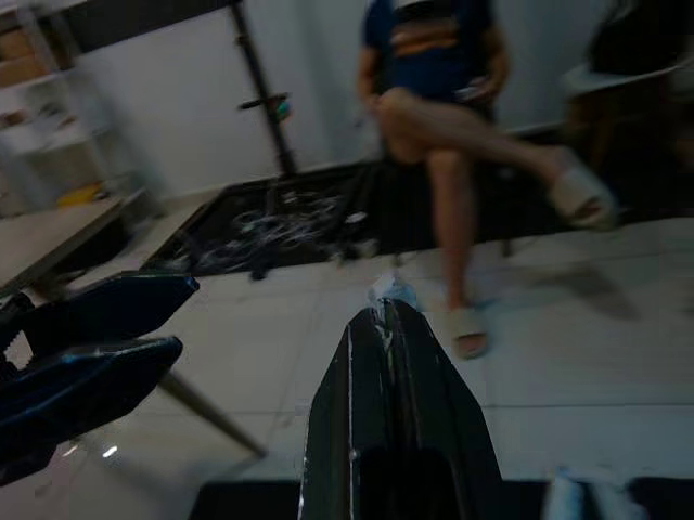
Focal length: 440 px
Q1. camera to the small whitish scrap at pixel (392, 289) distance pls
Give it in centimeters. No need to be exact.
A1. 12

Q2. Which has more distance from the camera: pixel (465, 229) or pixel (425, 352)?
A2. pixel (465, 229)

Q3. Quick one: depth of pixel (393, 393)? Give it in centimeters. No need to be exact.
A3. 8

